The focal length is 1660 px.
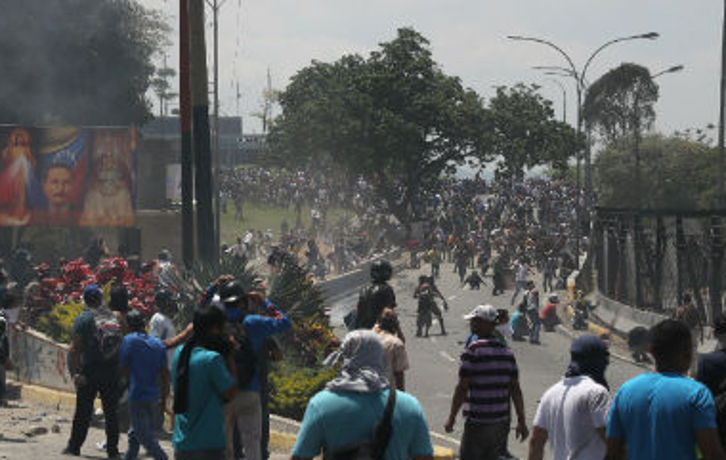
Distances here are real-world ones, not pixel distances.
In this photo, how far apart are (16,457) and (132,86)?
1706 inches

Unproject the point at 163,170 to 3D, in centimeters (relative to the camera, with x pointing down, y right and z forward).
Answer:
(-229, -771, 6408)

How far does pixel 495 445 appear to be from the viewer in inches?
466

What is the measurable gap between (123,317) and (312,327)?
4.99m

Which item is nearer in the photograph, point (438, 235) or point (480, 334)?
point (480, 334)

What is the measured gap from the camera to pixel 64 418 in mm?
19420

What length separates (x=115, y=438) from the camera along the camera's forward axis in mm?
15644

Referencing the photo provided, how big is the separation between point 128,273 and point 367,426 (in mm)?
15837

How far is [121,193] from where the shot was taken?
1487 inches

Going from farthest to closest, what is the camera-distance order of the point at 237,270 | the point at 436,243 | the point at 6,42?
the point at 436,243 → the point at 6,42 → the point at 237,270

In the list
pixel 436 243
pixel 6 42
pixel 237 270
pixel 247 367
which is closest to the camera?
pixel 247 367

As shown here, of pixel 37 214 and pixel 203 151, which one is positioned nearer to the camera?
pixel 203 151

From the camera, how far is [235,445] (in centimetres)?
1479

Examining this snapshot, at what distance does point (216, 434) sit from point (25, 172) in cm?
2909

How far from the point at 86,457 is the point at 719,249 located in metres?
16.3

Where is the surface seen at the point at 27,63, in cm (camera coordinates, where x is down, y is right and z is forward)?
(-532, -1072, 5304)

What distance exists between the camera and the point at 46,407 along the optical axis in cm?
2041

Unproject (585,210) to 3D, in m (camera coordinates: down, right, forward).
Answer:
(-0.90, 10.59, 79.50)

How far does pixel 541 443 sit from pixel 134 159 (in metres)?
30.3

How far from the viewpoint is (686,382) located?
687 cm

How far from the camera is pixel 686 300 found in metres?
31.5

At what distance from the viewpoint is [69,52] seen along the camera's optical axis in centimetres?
5484

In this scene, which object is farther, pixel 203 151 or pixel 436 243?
pixel 436 243
